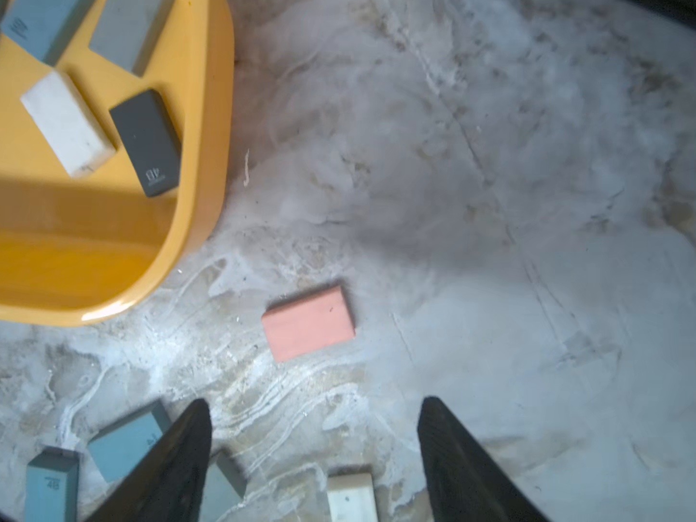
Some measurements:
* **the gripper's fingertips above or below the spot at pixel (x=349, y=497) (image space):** above
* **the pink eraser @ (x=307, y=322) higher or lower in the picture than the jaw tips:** higher
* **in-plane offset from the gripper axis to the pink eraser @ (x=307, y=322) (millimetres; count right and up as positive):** (-6, -26)
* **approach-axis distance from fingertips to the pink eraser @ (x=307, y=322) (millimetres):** 68
